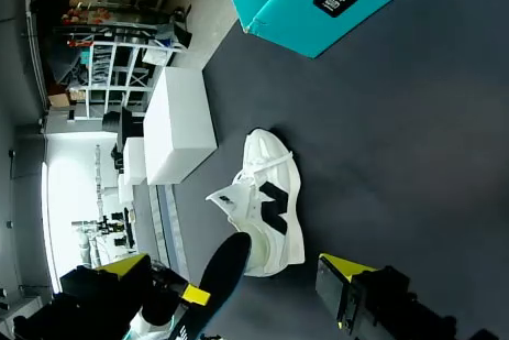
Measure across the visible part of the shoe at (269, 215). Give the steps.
Actual size ≈ 21.0 cm
Opposite edges: (243, 164), (294, 263)
Size in the image = √((294 − 243)² + (263 − 164)²) = 111 px
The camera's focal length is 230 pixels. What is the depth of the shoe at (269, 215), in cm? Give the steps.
Depth = focal length × actual size ÷ size in the image = 230 × 21.0 ÷ 111 = 43.5 cm
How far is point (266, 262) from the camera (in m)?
0.389
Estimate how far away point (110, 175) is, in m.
4.234
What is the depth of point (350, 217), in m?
0.333
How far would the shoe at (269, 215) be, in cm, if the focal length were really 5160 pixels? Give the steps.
Depth = focal length × actual size ÷ size in the image = 5160 × 21.0 ÷ 111 = 976.2 cm
